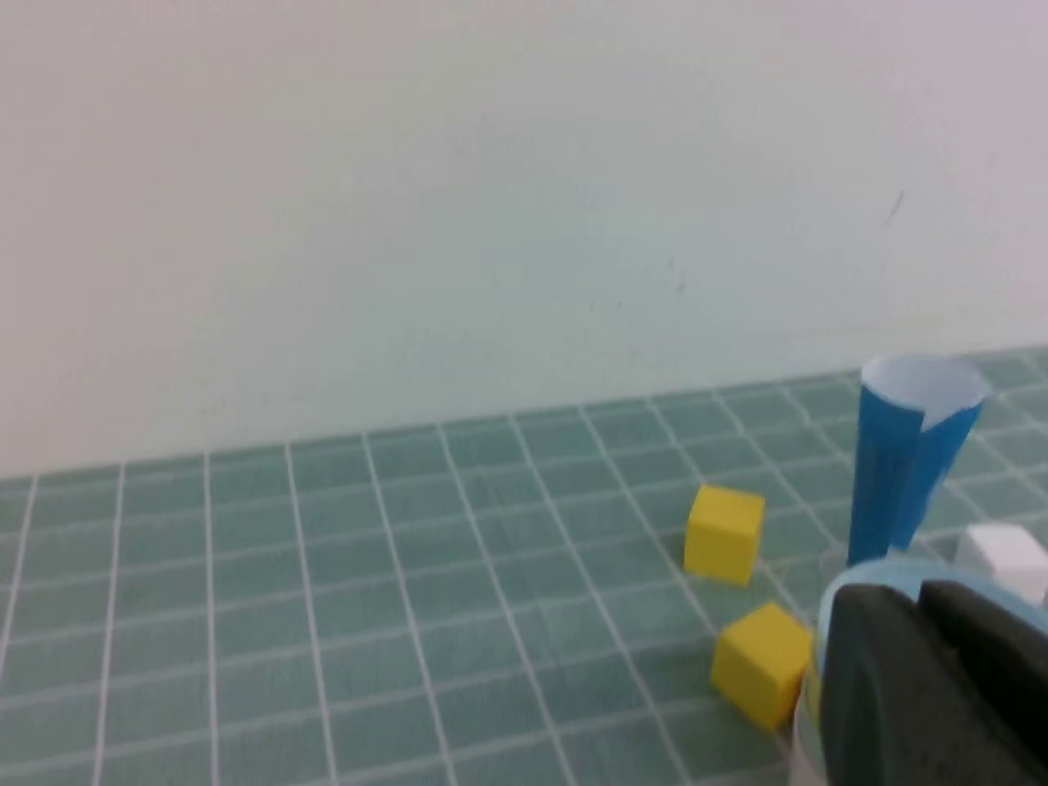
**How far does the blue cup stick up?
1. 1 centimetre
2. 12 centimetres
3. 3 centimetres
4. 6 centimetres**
2

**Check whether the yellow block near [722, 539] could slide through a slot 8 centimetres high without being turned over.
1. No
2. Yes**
2

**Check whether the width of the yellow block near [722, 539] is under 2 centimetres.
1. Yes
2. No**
2

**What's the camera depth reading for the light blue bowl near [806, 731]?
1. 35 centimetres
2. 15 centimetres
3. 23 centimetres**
1

